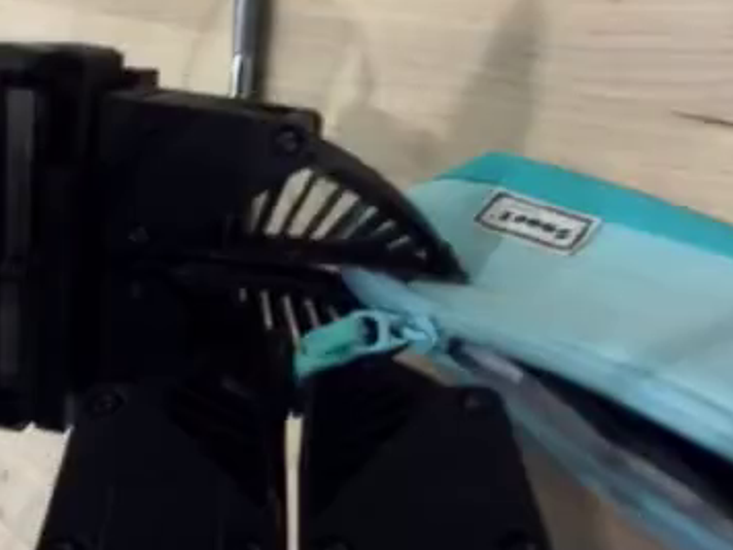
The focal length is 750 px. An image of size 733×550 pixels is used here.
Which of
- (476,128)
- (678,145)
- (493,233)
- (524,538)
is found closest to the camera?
(524,538)

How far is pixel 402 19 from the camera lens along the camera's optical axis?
0.320m

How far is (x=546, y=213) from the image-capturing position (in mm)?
243

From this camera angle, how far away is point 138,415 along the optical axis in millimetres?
148

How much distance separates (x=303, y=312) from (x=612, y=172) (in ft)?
0.418

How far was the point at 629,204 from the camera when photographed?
24.7cm

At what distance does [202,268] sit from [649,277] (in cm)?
12.3

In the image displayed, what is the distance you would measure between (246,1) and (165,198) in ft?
0.661

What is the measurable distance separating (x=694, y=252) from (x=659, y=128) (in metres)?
0.055

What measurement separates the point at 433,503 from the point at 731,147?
18.3 cm

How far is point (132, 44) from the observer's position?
1.347ft

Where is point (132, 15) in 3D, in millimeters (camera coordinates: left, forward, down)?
(131, 412, -145)

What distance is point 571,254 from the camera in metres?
0.227

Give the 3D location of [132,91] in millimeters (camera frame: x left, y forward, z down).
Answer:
(59, 185, -46)

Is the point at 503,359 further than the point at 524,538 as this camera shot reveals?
Yes

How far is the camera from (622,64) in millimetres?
273

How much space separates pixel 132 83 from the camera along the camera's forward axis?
193 millimetres

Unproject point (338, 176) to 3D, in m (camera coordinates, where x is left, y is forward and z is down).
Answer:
(0.007, 0.193, -0.025)

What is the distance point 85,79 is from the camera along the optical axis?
173mm

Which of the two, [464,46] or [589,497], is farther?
[464,46]

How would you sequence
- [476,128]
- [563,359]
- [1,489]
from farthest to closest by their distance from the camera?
[1,489]
[476,128]
[563,359]

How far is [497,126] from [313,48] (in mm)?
99

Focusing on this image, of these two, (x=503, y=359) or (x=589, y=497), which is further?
(x=589, y=497)
